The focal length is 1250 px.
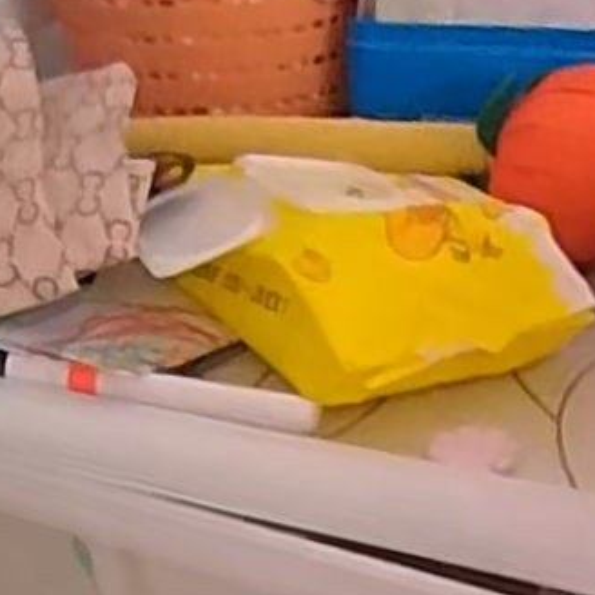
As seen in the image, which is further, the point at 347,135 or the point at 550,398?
the point at 347,135

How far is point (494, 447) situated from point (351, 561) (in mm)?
60

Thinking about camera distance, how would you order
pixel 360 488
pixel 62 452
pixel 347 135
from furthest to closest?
pixel 347 135 → pixel 62 452 → pixel 360 488

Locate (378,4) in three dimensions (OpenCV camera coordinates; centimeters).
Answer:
(3.7, -13.6, 59.2)

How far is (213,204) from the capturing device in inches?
20.09

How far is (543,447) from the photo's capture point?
412 mm

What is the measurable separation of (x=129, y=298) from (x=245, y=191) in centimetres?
6.5

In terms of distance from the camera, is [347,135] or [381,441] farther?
[347,135]

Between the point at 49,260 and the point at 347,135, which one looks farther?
the point at 347,135

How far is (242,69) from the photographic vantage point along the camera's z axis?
606mm

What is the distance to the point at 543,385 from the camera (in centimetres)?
45.2

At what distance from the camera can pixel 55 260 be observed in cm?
45.9

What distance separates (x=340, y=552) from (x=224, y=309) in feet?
0.386

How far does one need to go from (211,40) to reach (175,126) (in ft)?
0.326

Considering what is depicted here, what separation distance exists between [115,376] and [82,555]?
0.225 ft

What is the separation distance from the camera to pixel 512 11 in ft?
1.851

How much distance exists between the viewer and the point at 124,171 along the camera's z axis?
0.471 m

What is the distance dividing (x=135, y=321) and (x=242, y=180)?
0.252ft

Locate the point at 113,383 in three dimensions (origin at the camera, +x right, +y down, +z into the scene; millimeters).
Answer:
(-67, 31, 449)

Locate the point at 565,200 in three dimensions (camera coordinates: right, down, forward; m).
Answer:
(0.104, -0.037, 0.492)

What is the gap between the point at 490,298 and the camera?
1.439ft

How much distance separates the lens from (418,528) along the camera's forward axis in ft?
1.295

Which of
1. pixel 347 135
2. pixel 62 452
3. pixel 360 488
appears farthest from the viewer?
pixel 347 135
